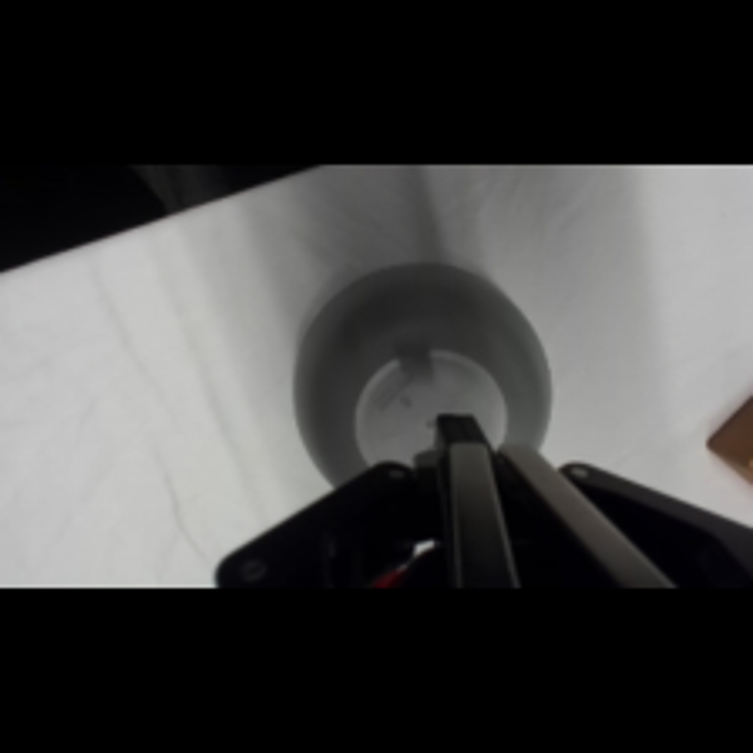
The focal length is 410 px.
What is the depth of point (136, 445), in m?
0.292
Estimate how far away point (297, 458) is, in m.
0.295
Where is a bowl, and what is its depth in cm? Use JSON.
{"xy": [421, 388], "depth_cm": 21.9}
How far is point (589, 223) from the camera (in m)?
0.261
